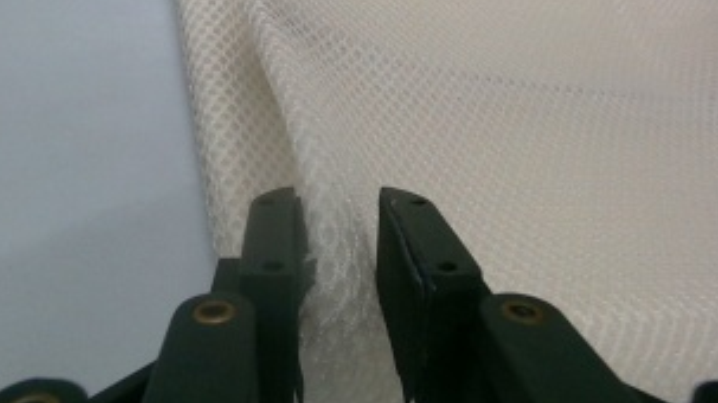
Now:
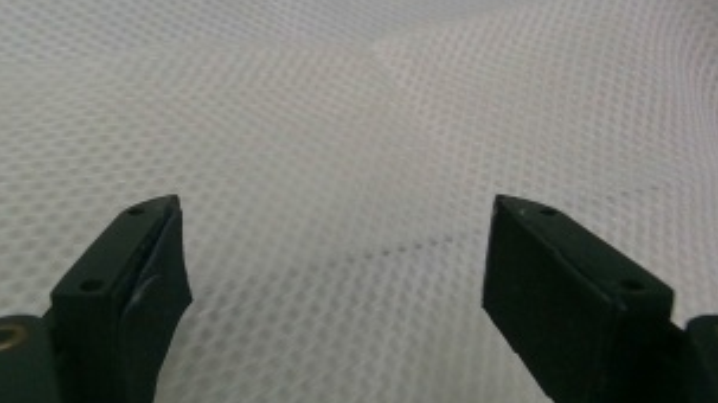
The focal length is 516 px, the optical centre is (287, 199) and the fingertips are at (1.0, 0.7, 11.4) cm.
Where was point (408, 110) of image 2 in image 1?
[624, 27]
